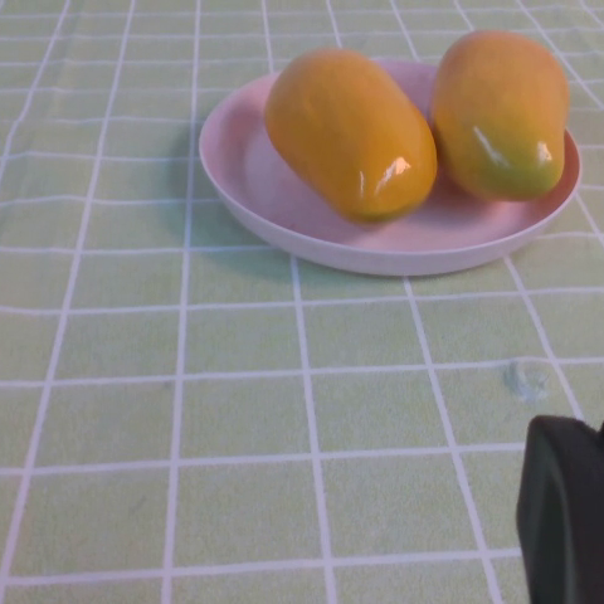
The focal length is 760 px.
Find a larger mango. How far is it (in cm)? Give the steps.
Position in the image: (344, 126)
Endpoints: (306, 183), (400, 88)
Span in the image = sqrt((400 - 306)^2 + (183 - 88)^2) = 134 px
Physical span ≈ 6.3 cm
Distance = focal length * physical span / span in the image = 760 * 6.3 / 134 = 35.7 cm
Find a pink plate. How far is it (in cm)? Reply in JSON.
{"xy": [458, 232], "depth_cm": 35.5}
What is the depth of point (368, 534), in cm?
23.9
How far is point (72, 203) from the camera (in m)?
0.374
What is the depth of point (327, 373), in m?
0.290
